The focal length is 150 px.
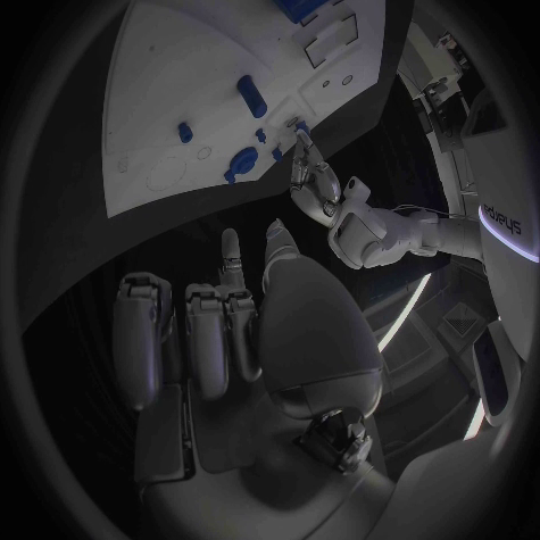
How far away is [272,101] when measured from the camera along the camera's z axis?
0.170 m

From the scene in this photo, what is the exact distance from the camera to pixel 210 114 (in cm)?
12.3

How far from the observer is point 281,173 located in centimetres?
52.0

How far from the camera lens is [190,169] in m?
0.205

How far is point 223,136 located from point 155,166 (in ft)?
0.337

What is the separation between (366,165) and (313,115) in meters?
1.174

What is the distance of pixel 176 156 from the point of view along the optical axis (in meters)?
0.159

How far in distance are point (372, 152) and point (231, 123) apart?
4.763ft

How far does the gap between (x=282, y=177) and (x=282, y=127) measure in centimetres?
36.3

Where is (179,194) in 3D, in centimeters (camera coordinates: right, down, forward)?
(-17.3, -11.5, 24.6)

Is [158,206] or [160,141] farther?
[158,206]

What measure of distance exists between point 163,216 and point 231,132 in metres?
0.205

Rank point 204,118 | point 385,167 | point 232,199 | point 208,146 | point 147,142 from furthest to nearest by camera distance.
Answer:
point 385,167
point 232,199
point 208,146
point 204,118
point 147,142

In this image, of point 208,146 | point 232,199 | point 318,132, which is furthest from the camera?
point 232,199

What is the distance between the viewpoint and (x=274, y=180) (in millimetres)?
549

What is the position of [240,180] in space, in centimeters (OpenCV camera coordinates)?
(-7.6, -18.8, 36.7)

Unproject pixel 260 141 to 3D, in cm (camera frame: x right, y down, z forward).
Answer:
(-1.5, -17.8, 22.7)

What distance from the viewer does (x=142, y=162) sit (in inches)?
4.86

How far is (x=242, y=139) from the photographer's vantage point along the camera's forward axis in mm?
219

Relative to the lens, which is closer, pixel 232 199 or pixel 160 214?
pixel 160 214

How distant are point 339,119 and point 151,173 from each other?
1.472 feet

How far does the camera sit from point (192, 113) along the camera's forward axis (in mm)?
107

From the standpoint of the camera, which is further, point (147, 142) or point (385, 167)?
point (385, 167)
